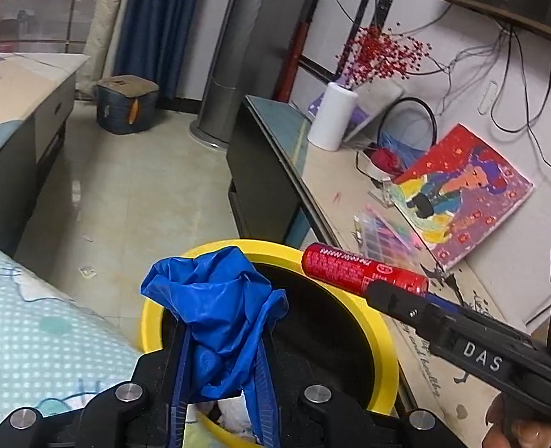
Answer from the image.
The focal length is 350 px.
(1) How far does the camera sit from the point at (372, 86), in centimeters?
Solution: The point at (372, 86) lies at roughly 110.8 cm from the camera.
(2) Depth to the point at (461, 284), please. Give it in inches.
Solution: Looking through the camera, the point at (461, 284) is about 27.0 in away.
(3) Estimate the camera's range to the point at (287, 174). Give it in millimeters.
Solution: From the viewpoint of this photo, the point at (287, 174) is 846 mm away.
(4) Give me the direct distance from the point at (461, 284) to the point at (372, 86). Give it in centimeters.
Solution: Between the point at (461, 284) and the point at (372, 86), the distance is 73.6 cm.
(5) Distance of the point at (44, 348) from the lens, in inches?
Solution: The distance from the camera to the point at (44, 348) is 6.5 in.
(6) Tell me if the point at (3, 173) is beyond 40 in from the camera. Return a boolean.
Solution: false
